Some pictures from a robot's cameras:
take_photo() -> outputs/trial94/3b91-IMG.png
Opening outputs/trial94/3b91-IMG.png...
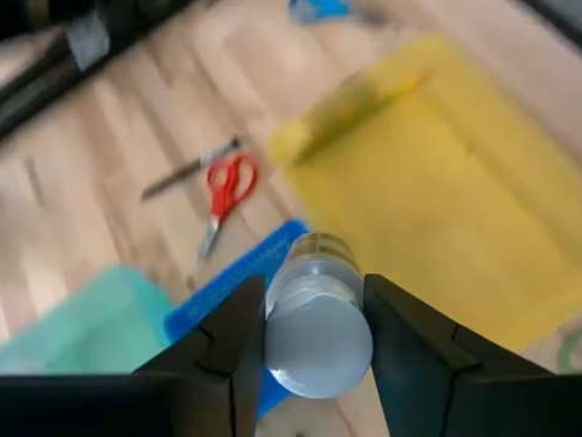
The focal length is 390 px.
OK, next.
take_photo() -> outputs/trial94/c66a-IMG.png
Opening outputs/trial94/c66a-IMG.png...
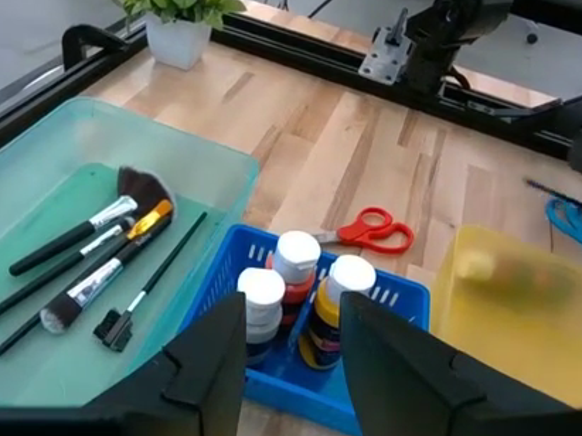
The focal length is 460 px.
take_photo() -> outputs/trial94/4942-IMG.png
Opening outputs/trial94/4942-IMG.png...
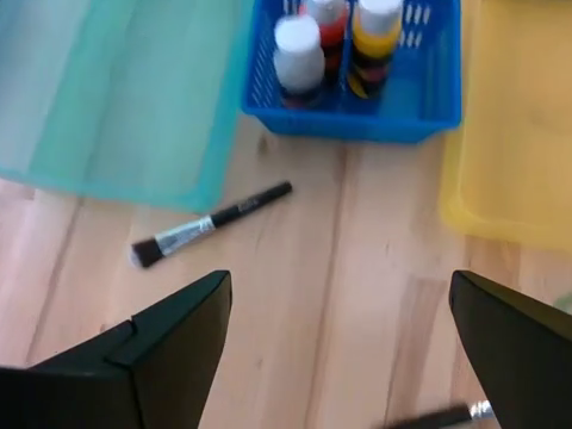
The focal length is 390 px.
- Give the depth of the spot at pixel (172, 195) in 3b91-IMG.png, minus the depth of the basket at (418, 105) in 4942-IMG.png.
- 0.127 m
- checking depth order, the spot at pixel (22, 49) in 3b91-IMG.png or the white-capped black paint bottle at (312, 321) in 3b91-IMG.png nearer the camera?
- the white-capped black paint bottle at (312, 321) in 3b91-IMG.png
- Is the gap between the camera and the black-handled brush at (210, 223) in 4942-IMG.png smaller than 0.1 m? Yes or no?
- no
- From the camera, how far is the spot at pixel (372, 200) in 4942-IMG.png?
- around 0.306 m
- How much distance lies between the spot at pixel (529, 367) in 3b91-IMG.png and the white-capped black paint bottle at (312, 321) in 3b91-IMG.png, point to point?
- around 0.043 m
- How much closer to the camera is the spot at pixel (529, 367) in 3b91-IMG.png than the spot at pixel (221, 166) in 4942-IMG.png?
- 0.261 m
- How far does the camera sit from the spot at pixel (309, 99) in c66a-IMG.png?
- around 0.609 m
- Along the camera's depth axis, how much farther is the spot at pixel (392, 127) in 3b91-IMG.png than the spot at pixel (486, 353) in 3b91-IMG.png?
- around 0.345 m
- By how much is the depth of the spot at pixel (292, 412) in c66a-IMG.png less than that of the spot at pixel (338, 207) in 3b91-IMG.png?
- 0.092 m
